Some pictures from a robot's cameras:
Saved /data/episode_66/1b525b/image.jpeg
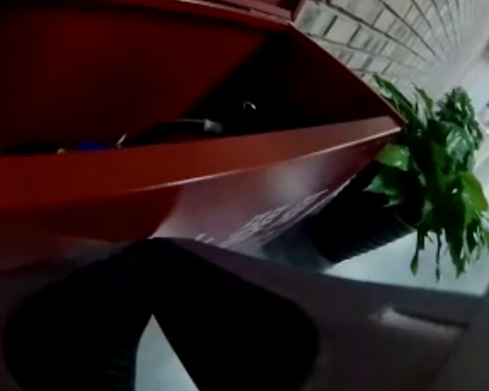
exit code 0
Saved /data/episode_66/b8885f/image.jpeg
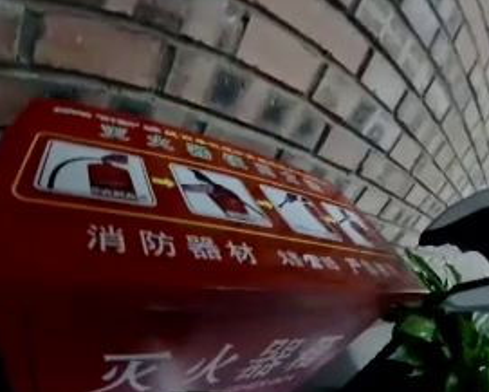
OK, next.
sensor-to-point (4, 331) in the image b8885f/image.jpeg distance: 8.2 centimetres
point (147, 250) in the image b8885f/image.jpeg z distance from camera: 10.6 centimetres
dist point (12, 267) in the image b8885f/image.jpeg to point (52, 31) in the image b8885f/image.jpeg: 22.4 centimetres
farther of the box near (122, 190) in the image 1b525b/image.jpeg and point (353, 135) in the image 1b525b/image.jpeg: point (353, 135) in the image 1b525b/image.jpeg
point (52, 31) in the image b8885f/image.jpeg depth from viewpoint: 19.0 centimetres
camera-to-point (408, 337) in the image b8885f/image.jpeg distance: 54.7 centimetres
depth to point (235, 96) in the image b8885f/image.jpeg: 31.5 centimetres
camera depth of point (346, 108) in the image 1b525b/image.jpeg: 26.2 centimetres
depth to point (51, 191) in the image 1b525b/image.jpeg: 5.2 centimetres
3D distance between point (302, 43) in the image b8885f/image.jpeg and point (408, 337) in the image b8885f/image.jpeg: 62.0 centimetres
